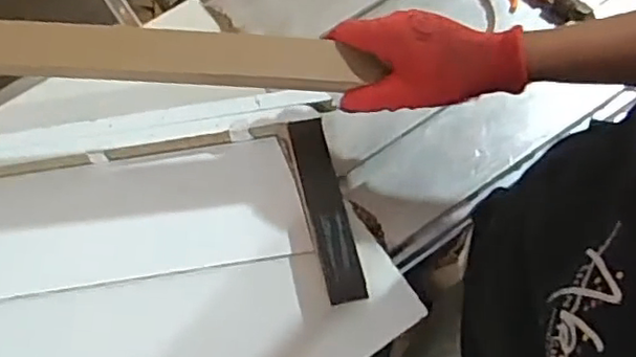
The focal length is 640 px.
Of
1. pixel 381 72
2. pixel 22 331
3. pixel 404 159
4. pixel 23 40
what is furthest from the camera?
pixel 404 159

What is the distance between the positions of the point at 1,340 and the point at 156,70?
309 mm

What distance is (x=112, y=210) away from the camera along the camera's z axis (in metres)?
0.635

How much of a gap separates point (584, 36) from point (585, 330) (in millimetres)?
302

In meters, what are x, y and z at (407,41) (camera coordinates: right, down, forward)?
(0.073, -0.113, 0.530)

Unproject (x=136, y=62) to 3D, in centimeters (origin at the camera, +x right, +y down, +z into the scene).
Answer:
(-14.7, -9.4, 50.8)

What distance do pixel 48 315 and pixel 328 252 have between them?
0.276 metres

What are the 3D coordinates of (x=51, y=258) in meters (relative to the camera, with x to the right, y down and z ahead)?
(-0.261, 0.078, 0.619)

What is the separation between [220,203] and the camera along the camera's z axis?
25.31 inches

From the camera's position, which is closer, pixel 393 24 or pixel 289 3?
pixel 393 24

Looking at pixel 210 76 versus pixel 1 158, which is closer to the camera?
pixel 210 76

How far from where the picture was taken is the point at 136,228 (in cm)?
63.4

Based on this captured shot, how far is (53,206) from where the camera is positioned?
63.3 cm

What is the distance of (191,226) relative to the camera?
2.090 ft

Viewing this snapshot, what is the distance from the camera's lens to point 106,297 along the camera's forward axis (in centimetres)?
61.7

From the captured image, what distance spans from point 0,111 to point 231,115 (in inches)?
10.11

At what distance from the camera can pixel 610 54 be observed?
1.655ft

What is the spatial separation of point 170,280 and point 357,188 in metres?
0.213

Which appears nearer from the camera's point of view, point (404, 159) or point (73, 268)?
point (73, 268)

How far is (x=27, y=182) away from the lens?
63.9 cm

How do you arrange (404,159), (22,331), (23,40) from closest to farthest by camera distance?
(23,40)
(22,331)
(404,159)

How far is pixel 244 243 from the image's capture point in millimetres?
633

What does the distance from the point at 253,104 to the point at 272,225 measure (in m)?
0.123
